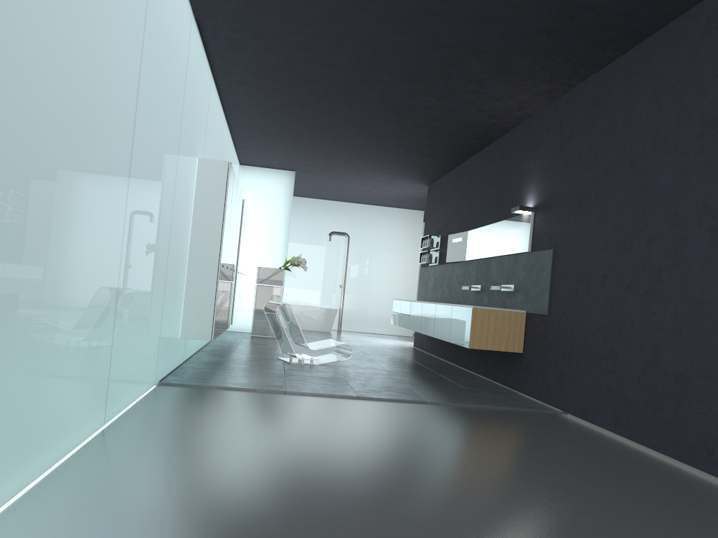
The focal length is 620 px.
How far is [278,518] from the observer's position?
9.76 feet

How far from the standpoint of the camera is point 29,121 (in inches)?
105

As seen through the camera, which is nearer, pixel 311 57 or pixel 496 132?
pixel 311 57

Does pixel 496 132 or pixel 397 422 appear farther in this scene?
pixel 496 132

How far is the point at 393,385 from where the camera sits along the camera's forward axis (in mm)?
7745

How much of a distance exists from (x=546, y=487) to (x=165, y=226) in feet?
13.4

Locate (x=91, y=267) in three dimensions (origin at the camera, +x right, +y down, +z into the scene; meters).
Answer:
(-1.61, -0.09, 3.73)

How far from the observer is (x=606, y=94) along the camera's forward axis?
6.62 meters

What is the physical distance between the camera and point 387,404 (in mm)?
6436

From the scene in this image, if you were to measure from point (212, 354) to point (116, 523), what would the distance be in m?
6.67

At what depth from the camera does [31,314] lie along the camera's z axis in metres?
2.89

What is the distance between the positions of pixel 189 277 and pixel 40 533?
5.19 meters

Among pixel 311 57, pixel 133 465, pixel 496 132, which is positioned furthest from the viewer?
pixel 496 132

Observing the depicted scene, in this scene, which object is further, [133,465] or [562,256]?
[562,256]

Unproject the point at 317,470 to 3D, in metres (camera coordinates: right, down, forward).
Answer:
(-0.26, 1.16, 3.83)

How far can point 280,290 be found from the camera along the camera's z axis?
13353mm

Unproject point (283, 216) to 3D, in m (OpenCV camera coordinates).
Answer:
(-1.72, -1.52, 14.17)

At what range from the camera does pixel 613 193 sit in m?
6.30

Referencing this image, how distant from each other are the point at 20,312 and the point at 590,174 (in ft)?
19.3

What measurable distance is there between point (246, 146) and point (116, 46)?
8528mm

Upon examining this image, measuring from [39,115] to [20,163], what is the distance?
282 millimetres

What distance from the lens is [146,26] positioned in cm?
448

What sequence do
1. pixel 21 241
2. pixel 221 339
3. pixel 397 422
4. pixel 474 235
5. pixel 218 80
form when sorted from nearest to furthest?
pixel 21 241 < pixel 397 422 < pixel 218 80 < pixel 474 235 < pixel 221 339
